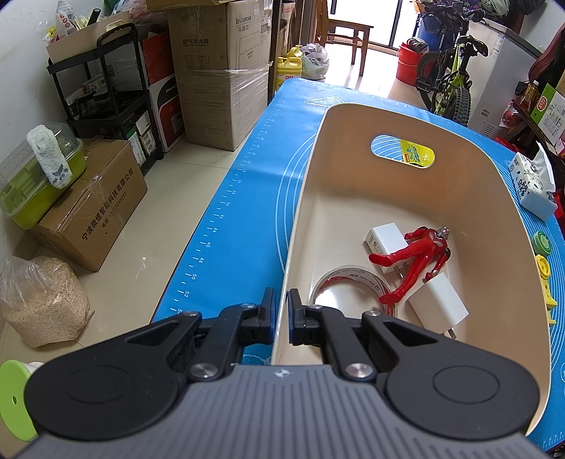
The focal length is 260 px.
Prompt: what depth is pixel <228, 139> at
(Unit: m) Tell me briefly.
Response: Pixel <228, 139> has a depth from the camera of 1.032 meters.

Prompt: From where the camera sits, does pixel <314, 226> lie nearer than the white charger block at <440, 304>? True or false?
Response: False

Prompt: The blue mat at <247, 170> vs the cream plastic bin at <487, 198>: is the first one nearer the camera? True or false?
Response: False

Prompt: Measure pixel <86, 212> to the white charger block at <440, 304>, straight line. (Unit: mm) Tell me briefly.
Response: Straight-line distance, pixel <86, 212> to the white charger block at <440, 304>: 841 millimeters.

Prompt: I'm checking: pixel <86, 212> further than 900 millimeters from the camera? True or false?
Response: False

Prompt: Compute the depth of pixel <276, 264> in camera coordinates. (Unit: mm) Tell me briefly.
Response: The z-distance from the camera to pixel <276, 264> is 268 millimeters.

